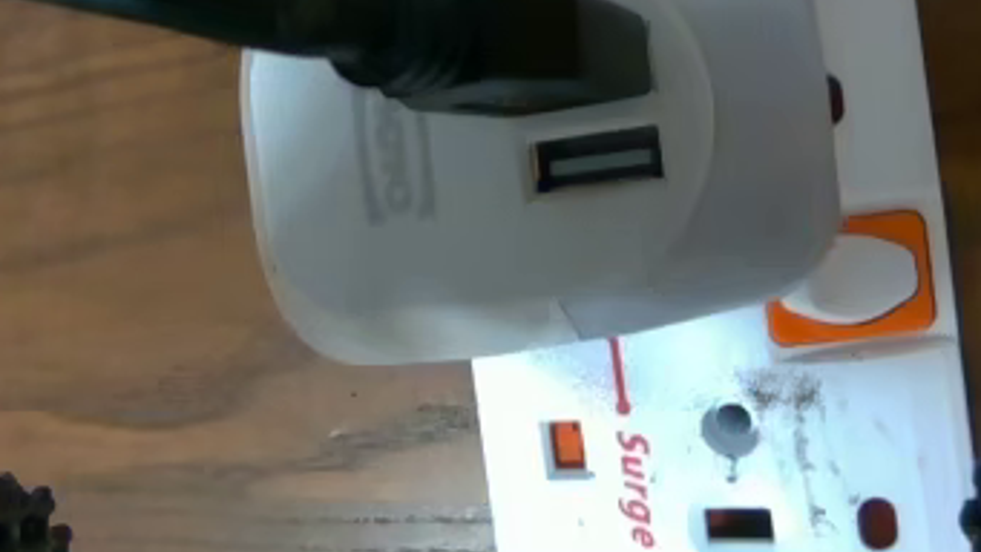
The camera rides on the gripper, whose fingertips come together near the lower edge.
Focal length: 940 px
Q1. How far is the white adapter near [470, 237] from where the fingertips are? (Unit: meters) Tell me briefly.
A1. Around 0.03 m, I'd say.

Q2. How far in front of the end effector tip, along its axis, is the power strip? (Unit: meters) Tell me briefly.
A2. 0.03 m along the approach axis.

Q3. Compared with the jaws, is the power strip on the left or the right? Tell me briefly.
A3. right

